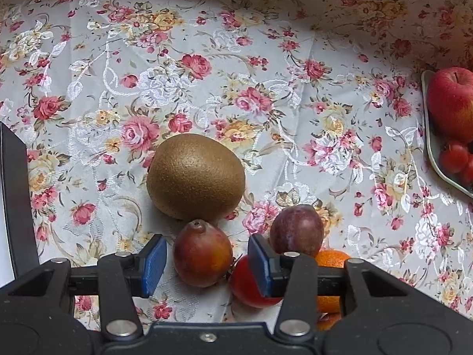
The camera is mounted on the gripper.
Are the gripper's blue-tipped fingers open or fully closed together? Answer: Open
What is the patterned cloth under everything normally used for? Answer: Covering a table
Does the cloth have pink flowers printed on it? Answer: Yes, it does
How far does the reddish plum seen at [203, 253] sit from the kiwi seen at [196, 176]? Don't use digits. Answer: forty millimetres
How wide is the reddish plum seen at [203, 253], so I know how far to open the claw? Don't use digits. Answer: thirty-four millimetres
